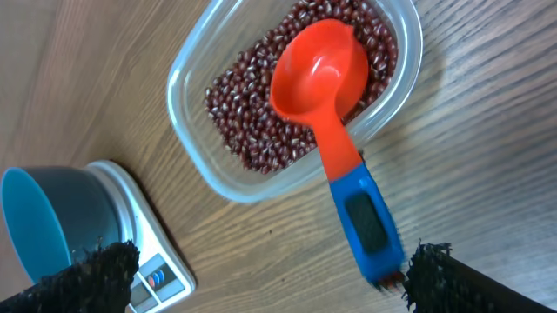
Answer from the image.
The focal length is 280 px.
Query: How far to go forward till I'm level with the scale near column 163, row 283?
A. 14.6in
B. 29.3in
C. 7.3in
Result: C
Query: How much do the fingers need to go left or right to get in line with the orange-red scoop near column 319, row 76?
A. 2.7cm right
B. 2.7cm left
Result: A
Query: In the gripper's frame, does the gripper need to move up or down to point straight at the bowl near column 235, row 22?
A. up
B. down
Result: A
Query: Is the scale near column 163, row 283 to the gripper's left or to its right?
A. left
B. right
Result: A
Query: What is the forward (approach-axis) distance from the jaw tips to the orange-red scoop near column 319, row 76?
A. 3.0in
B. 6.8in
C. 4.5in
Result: C
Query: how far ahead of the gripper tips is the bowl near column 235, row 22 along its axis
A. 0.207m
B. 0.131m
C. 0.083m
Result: B
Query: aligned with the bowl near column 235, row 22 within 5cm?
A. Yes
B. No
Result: B
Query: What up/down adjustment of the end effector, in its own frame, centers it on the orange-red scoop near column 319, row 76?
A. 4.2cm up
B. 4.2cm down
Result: A
